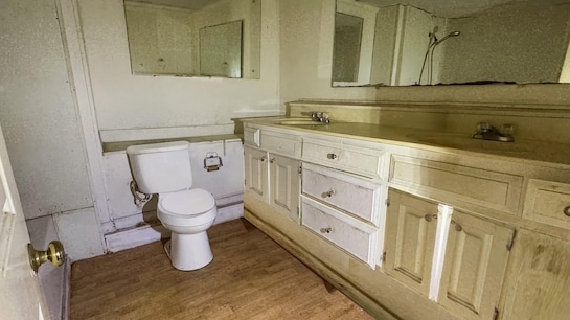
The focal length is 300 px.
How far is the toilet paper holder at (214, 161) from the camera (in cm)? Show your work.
Edge pixels: (203, 162), (222, 162)
Actual size ~ 15.2 cm
Size in the image = 222 - 203 = 19 px
Depth = focal length * actual size / size in the image = 300 * 15.2 / 19 = 240.0 cm
